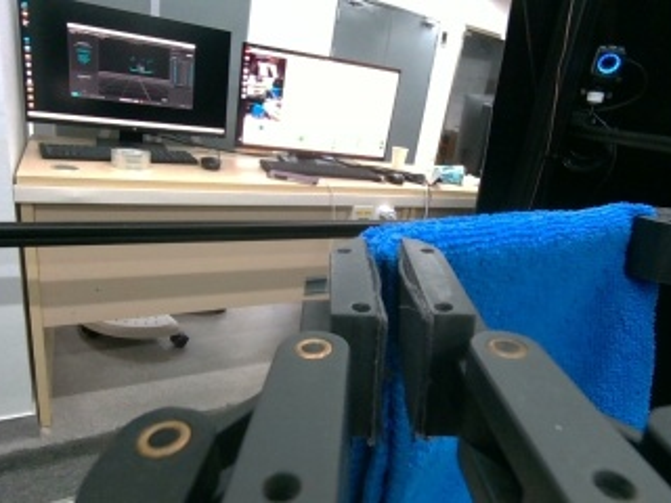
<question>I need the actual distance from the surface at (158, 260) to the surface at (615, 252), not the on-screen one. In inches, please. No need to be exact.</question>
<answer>51 in or so.</answer>
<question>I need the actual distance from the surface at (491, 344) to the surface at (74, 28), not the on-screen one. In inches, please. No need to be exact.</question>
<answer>64 in or so.</answer>
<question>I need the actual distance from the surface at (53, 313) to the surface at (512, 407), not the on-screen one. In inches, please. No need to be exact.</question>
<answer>55 in or so.</answer>
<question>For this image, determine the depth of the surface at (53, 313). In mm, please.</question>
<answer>About 1213 mm.</answer>
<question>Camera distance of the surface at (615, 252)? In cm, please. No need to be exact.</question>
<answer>18 cm from the camera.</answer>
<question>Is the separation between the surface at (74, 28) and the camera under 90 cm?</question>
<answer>No.</answer>
